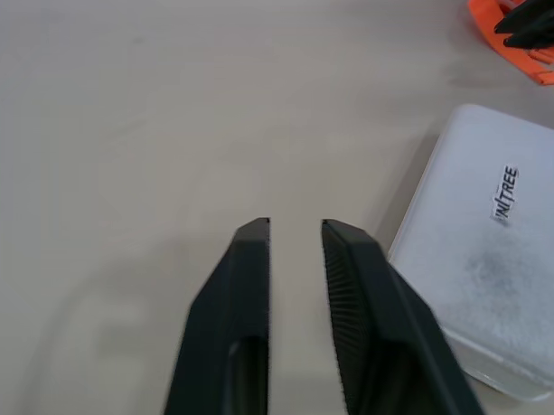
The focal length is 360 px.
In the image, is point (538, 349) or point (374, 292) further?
point (538, 349)

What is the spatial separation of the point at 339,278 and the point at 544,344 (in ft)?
0.324

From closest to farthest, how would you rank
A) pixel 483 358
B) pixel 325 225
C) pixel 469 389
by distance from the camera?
pixel 469 389
pixel 325 225
pixel 483 358

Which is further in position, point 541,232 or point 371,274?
point 541,232

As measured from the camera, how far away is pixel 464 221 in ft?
0.512

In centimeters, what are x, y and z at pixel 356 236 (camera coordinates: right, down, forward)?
(1.8, 0.7, 8.1)

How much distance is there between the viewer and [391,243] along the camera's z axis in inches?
6.95

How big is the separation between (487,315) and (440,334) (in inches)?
3.27

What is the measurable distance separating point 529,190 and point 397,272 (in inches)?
5.46

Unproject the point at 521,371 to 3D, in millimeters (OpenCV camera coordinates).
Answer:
(85, 57, 124)

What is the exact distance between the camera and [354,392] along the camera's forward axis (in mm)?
69

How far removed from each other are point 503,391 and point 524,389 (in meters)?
0.011

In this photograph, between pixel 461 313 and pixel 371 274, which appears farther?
pixel 461 313

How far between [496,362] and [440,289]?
0.098 ft

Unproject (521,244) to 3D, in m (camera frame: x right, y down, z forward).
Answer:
(0.102, 0.016, 0.149)

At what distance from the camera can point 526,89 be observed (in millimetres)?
294

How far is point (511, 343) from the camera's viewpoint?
0.409ft

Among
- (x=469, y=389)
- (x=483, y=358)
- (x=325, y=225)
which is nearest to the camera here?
(x=469, y=389)

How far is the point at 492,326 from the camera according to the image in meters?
0.127

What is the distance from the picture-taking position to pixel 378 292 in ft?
0.215

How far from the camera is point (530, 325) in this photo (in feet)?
0.420

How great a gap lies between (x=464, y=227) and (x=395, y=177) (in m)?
0.071

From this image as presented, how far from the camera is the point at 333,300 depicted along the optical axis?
3.22 inches
